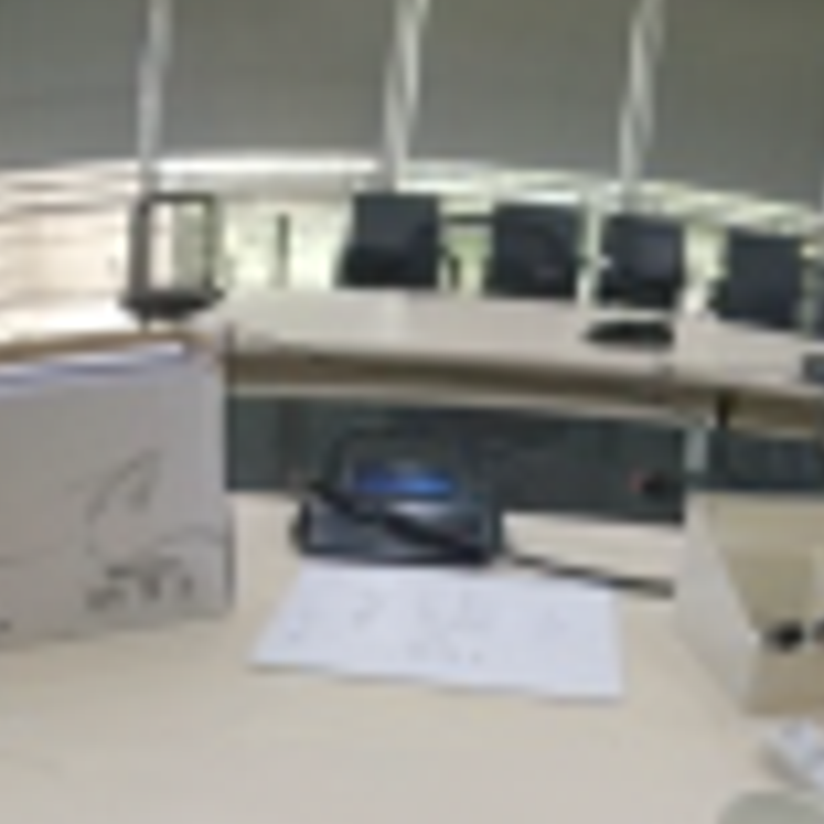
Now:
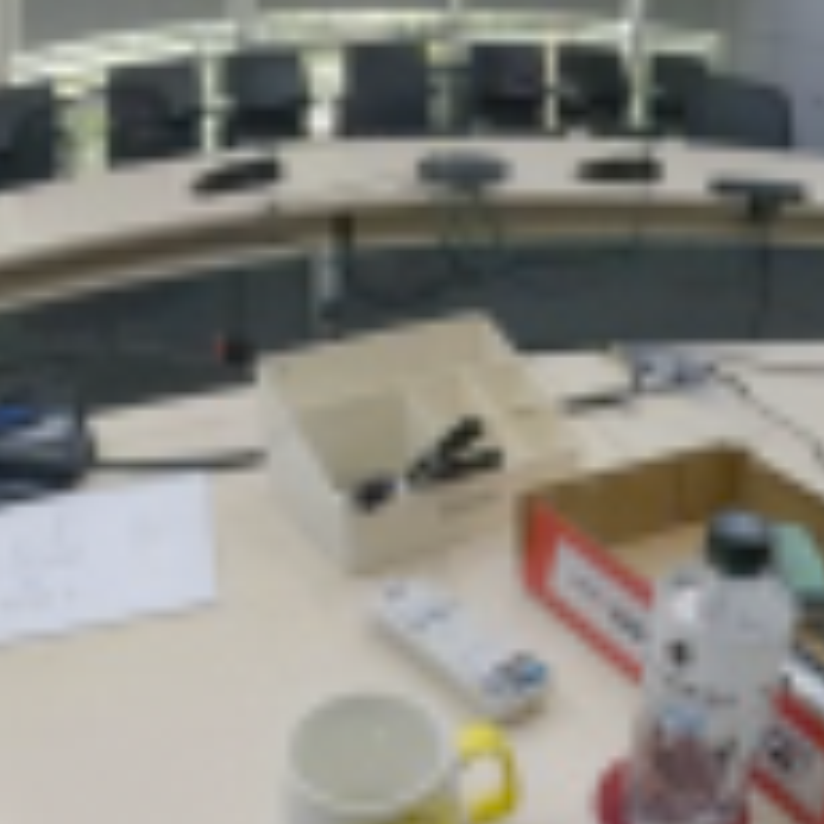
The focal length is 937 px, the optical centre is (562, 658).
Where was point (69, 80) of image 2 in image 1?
[456, 199]
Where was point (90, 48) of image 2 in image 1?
[479, 173]
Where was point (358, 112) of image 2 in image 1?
[731, 298]
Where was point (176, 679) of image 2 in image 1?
[575, 755]
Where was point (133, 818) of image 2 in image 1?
out of view
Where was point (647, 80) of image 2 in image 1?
out of view
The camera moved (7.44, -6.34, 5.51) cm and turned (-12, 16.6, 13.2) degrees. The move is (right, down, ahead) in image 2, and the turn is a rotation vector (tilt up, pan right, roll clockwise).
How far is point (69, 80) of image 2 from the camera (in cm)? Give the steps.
Same point in image 1: (456, 199)
Lens distortion: too large to triangulate
Depth: about 369.7 cm
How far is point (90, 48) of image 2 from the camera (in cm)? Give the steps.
Same point in image 1: (479, 173)
Lens distortion: too large to triangulate
Depth: about 365.0 cm
